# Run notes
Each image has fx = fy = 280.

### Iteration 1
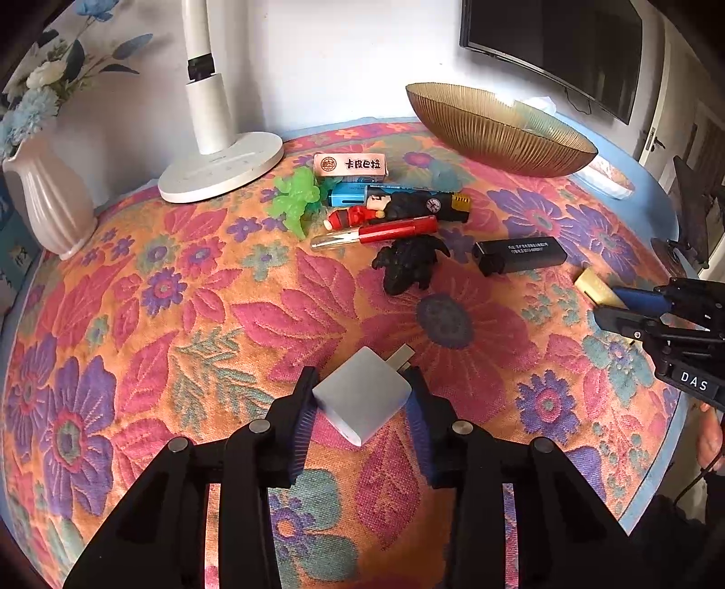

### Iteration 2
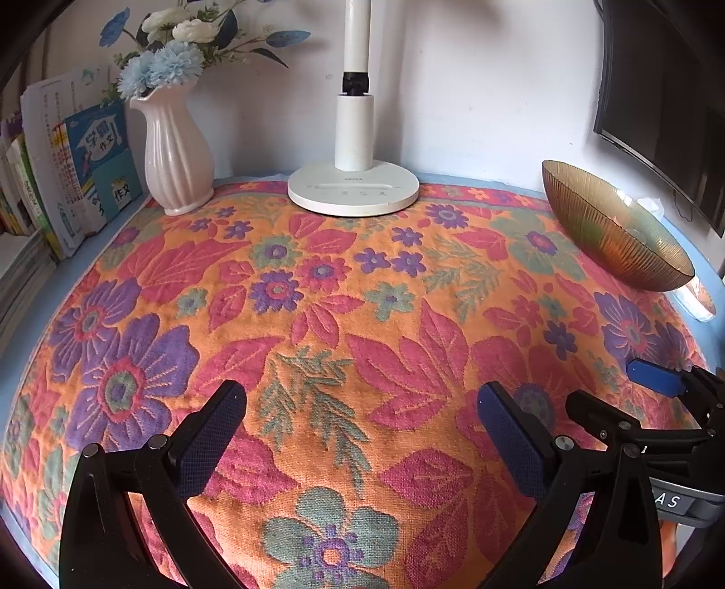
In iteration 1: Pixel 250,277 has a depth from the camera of seventeen centimetres.
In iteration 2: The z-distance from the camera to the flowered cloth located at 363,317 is eighteen centimetres.
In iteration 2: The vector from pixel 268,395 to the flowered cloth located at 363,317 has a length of eight centimetres.
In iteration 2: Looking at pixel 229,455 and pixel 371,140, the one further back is pixel 371,140.
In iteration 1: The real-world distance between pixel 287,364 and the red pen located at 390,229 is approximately nine centimetres.
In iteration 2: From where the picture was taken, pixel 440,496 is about ten centimetres away.
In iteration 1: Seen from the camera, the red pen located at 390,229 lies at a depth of fifteen centimetres.
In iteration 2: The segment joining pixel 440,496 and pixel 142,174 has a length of sixty-two centimetres.
